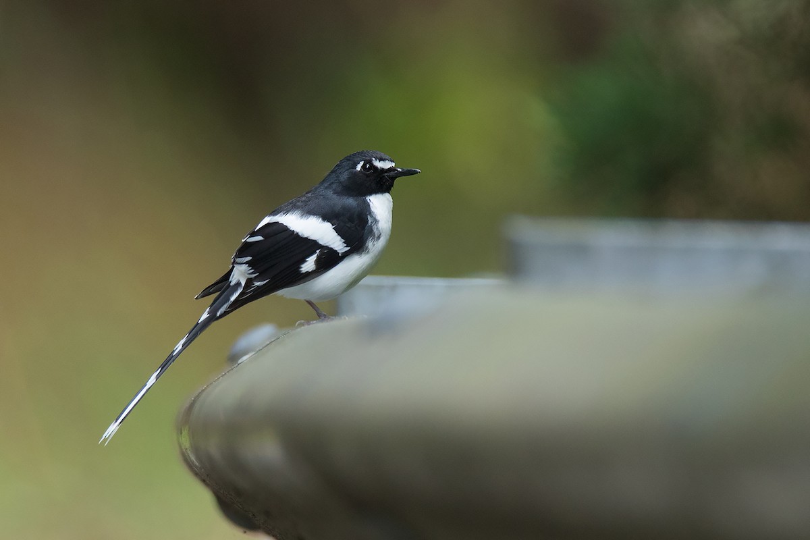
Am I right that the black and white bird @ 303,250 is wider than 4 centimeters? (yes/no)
Yes.
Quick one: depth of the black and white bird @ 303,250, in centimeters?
About 85.6 centimeters.
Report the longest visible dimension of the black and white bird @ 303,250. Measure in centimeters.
About 23.0 centimeters.
